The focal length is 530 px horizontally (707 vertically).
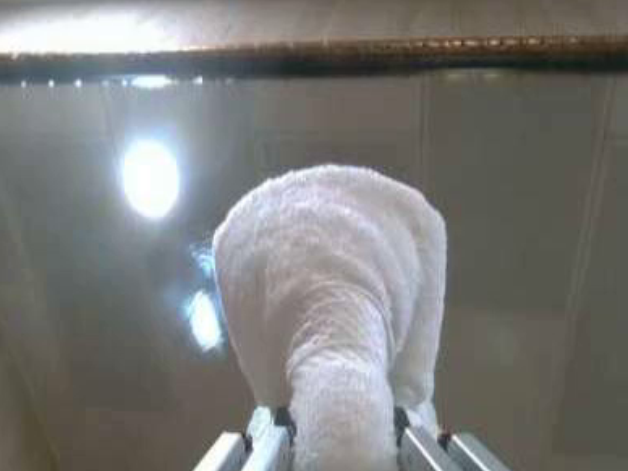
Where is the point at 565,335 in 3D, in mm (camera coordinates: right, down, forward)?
(499, 149, 1040)

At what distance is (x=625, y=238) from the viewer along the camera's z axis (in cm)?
94.3

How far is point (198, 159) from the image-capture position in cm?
102.2

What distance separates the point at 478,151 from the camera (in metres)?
0.923

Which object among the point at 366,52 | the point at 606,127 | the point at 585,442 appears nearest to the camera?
the point at 366,52

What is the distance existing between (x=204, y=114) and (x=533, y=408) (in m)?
0.822

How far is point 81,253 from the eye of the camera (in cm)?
116.2

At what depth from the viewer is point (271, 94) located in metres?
0.949

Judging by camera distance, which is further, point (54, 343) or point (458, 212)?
point (54, 343)

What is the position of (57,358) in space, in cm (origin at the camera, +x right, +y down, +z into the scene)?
(-64.5, 23.2, 131.0)

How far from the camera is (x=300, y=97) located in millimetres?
940

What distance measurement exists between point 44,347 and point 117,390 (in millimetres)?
196

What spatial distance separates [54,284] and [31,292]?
71 millimetres

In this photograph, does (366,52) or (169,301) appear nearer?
(366,52)

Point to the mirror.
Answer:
(598,259)

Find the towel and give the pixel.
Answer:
(335, 292)

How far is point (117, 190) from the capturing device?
3.546ft

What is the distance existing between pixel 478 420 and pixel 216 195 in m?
0.677

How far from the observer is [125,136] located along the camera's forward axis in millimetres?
1030
